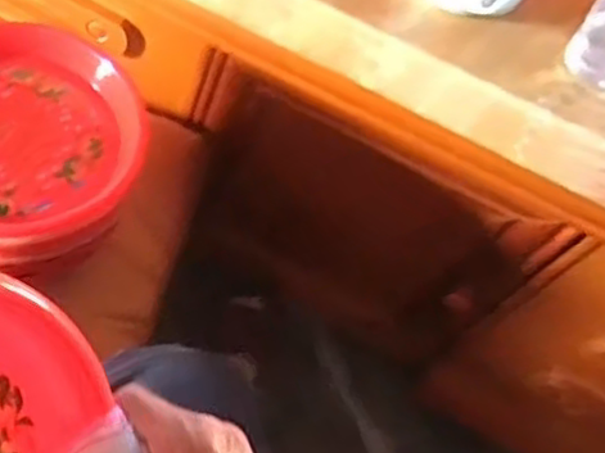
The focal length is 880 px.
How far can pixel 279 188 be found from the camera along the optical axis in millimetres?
1068

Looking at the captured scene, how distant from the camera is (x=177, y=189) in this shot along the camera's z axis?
0.802m

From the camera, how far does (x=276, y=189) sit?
1069 millimetres

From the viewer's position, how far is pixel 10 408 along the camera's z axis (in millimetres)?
365

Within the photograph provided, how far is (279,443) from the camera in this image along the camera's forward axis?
3.701 ft

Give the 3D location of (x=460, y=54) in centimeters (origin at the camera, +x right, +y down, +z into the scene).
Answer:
(10.5, -12.3, 66.4)

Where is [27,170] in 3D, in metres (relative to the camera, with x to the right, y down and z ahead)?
(-0.199, -0.040, 0.617)

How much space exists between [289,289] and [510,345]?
0.869 feet

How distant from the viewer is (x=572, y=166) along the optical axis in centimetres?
66.5

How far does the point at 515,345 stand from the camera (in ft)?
3.102

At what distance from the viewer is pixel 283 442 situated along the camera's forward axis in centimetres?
112.5

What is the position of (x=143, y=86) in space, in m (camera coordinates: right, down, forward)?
(-0.155, -0.137, 0.844)

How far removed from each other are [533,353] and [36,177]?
542 millimetres

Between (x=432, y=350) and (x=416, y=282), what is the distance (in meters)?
0.080

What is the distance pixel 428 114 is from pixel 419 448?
50.9 cm

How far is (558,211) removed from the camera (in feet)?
2.405
